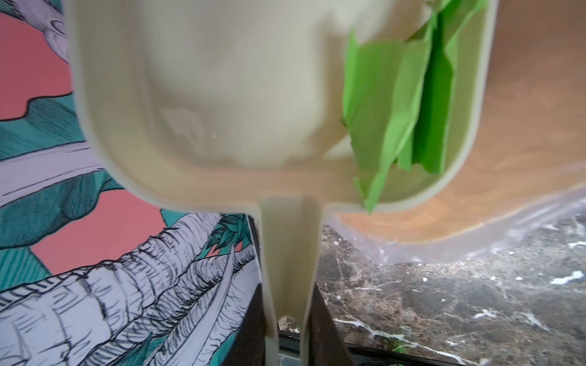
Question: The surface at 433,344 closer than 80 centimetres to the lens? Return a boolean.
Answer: True

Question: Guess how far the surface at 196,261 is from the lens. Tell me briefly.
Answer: The depth at the surface at 196,261 is 41.1 centimetres.

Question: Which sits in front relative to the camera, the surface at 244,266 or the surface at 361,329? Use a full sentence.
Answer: Weighing the surface at 244,266 against the surface at 361,329 for camera distance, the nearer is the surface at 361,329.

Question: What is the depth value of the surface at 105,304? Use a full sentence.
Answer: From the lens, the surface at 105,304 is about 28.5 centimetres away.

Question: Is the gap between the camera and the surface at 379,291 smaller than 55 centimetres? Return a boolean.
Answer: True

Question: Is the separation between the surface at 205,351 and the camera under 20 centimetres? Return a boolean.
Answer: False

